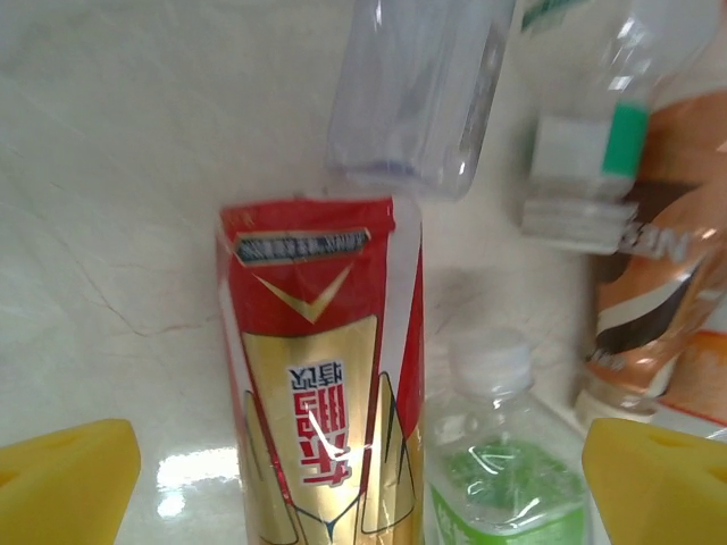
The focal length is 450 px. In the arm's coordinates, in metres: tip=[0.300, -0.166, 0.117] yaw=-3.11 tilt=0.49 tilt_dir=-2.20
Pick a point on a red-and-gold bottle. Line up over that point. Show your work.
Red-and-gold bottle: pixel (324, 386)
Spot straight below the gripper: (323, 394)
Gap right in the image ≈ 0.001 m
Gap up in the image ≈ 0.002 m
Image right, in the arm's axes = (cos(yaw), sin(yaw)) = (cos(-3.11), sin(-3.11)) = (-1.000, -0.032)
Image up, in the arm's axes = (-sin(yaw), cos(yaw)) = (0.032, -1.000)
Move = gap right * image right + gap up * image up = 0.001 * (-1.000, -0.032) + 0.002 * (0.032, -1.000) = (-0.001, -0.002) m
New position = tip + move = (0.300, -0.166) + (-0.001, -0.002) = (0.299, -0.168) m
Length of the move = sqrt((-0.001)^2 + (-0.002)^2) = 0.002 m
Lined up before the move (within 0.02 m)? 0.002 < 0.02, so yes
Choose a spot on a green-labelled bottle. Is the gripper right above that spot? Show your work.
Green-labelled bottle: pixel (500, 477)
Spot straight below the gripper: (323, 394)
Gap right in the image ≈ 0.079 m
Gap up in the image ≈ -0.053 m
Image right, in the arm's axes = (cos(yaw), sin(yaw)) = (cos(-3.11), sin(-3.11)) = (-1.000, -0.032)
Image up, in the arm's axes = (-sin(yaw), cos(yaw)) = (0.032, -1.000)
Move = gap right * image right + gap up * image up = 0.079 * (-1.000, -0.032) + (-0.053) * (0.032, -1.000) = (-0.081, 0.050) m
New position = tip + move = (0.300, -0.166) + (-0.081, 0.050) = (0.219, -0.116) m
Length of the move = sqrt((-0.081)^2 + 0.050^2) = 0.095 m
Lined up (within 0.02 m)? 0.095 >= 0.02, so no
